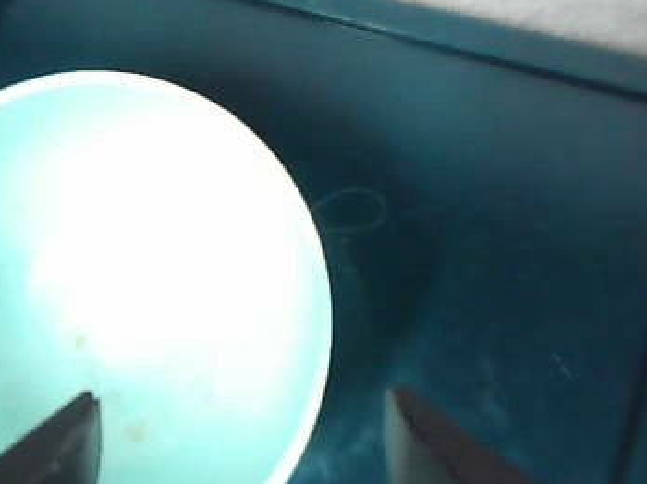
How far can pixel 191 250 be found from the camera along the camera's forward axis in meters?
0.240

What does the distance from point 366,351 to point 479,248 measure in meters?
0.042

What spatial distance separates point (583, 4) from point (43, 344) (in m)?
0.185

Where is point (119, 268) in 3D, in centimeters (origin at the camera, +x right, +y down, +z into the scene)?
(-6.1, 0.8, 24.4)

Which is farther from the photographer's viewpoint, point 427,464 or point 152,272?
point 152,272

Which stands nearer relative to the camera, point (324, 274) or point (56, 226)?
point (324, 274)

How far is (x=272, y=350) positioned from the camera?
223 mm

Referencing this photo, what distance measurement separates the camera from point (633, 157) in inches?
9.24

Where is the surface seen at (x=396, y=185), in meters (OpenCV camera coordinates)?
(0.021, -0.016, 0.241)

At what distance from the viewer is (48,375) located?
0.789ft

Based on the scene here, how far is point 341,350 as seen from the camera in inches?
9.28

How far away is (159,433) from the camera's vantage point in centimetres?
23.5

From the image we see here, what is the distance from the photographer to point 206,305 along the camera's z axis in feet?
0.788

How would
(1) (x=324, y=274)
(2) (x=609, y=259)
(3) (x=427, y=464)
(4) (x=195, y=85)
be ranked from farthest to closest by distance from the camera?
(4) (x=195, y=85), (2) (x=609, y=259), (1) (x=324, y=274), (3) (x=427, y=464)

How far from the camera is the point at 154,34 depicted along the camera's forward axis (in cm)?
25.5

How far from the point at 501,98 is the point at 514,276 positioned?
5.0 centimetres

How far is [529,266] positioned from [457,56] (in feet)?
0.208

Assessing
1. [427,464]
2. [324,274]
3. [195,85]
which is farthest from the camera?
[195,85]

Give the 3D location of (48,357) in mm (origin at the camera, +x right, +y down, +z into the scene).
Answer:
(-81, 34, 241)

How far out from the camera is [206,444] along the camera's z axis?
22.7 cm

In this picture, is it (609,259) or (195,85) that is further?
(195,85)

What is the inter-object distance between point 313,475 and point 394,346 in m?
0.042
